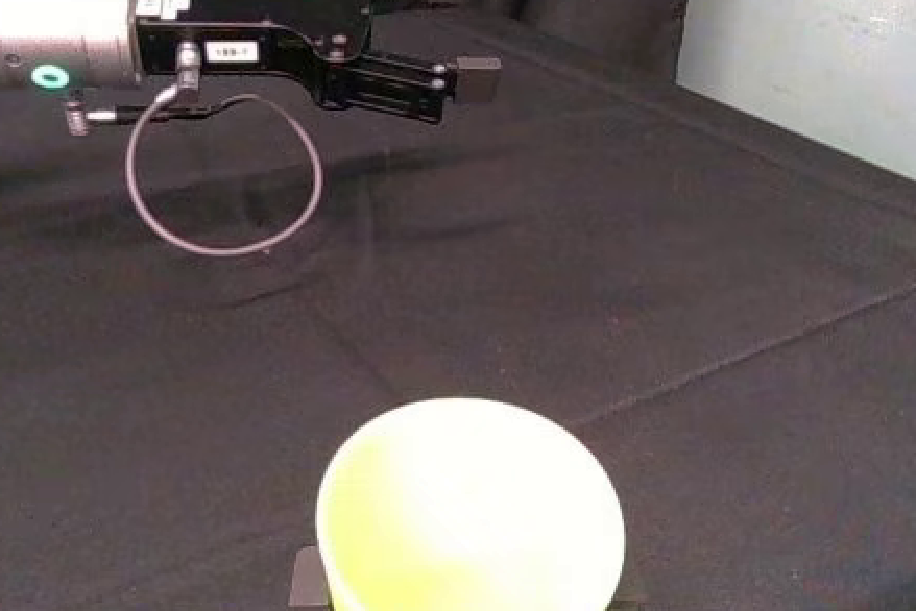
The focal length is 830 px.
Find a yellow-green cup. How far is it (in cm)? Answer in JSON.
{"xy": [470, 526], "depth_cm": 18.0}
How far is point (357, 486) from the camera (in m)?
0.17
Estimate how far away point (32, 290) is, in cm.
39.5
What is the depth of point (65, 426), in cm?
31.1
